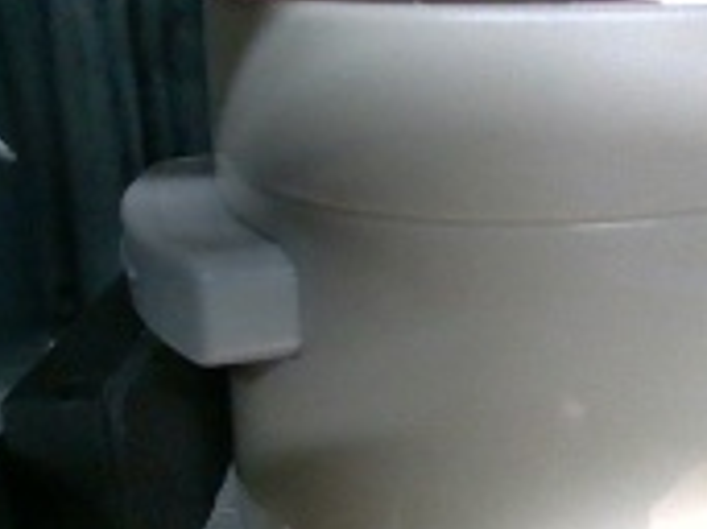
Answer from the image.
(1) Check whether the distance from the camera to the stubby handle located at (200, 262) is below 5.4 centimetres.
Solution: No
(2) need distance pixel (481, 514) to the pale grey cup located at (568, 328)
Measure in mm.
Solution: 17 millimetres
